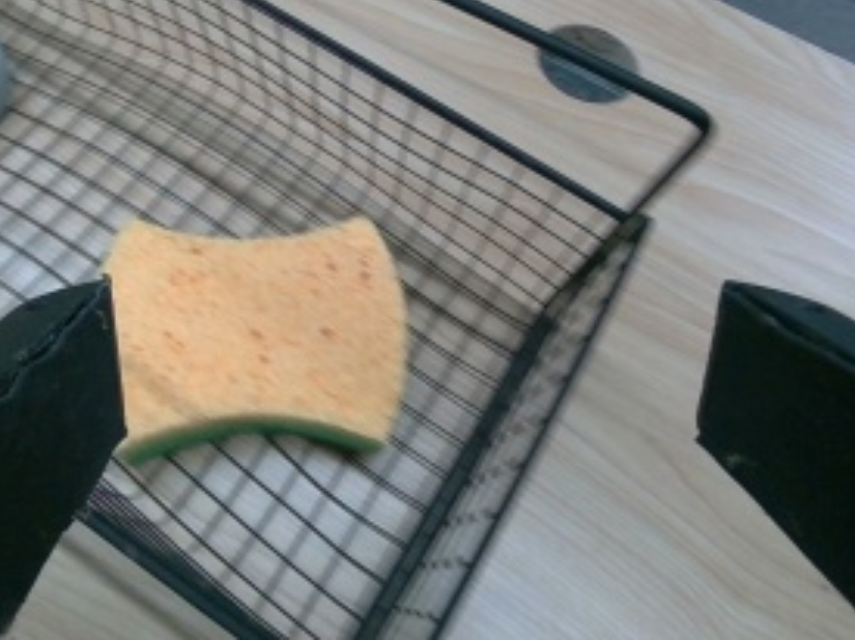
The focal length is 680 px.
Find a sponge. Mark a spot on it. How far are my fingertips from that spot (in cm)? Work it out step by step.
Where the fingertips would meet: at (406, 306), depth ~ 11.2 cm
Sponge: at (259, 321), depth ~ 21.3 cm
Ahead = object depth - fingertip depth = 21.3 - 11.2 = 10.1 cm
Right of the fingertips ~ -3.8 cm
Down from the fingertips ~ 1.1 cm
Straight-line distance = sqrt(ahead**2 + right**2 + down**2) = sqrt(10.1**2 + (-3.8)**2 + 1.1**2) = 10.8 cm
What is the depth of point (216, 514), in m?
0.214
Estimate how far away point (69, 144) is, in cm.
27.2
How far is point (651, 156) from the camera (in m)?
0.297
